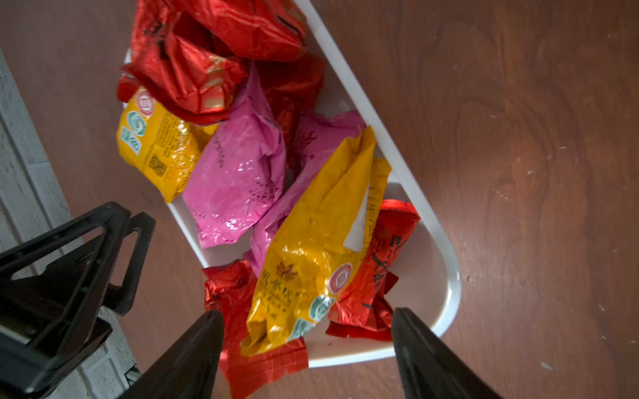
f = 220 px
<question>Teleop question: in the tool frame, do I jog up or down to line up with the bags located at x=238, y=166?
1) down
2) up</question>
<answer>2) up</answer>
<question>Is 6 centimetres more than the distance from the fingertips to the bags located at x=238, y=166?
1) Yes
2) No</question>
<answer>2) No</answer>
